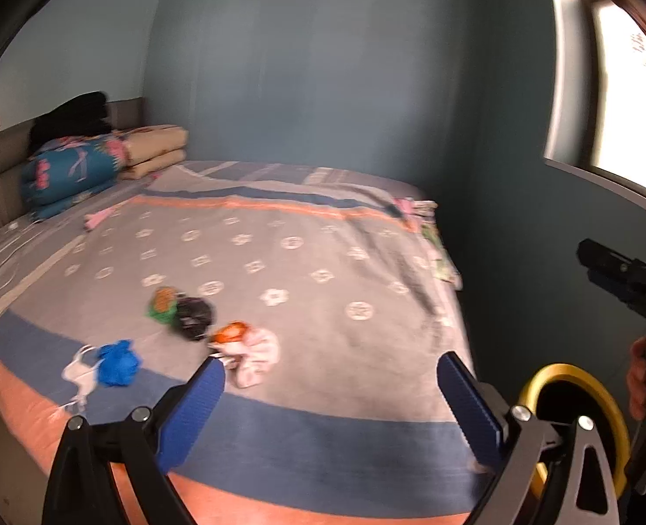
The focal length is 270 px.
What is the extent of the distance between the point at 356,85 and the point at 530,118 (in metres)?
1.031

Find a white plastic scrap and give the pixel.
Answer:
(80, 375)

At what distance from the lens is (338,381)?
340mm

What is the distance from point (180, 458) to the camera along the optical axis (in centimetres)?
6.0

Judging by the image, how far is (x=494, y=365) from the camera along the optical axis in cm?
80.8

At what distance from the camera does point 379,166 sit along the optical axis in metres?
1.612

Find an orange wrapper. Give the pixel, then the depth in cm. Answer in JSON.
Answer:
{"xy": [229, 333], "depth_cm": 36.3}

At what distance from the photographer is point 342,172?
1.605 meters

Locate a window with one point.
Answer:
(627, 95)

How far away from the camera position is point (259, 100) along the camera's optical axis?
61.41 inches

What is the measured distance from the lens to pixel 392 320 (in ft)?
1.502

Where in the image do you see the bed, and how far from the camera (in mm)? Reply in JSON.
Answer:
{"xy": [313, 257], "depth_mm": 606}

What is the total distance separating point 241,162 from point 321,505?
1888mm

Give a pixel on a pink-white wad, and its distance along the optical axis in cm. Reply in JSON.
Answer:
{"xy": [256, 357], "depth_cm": 33.5}

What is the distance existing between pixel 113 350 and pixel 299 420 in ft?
0.945

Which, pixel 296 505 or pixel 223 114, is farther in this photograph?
pixel 223 114

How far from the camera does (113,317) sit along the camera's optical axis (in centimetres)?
38.2

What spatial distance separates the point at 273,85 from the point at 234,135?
459 mm

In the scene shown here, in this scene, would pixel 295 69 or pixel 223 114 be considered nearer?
pixel 295 69

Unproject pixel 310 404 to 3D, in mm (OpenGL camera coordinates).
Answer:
(-17, -177, -304)

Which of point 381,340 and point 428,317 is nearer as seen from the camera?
point 381,340

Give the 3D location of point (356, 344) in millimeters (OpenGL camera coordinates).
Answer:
(53, -129, -408)

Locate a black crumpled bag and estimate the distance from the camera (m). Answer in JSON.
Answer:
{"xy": [193, 318], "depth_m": 0.361}
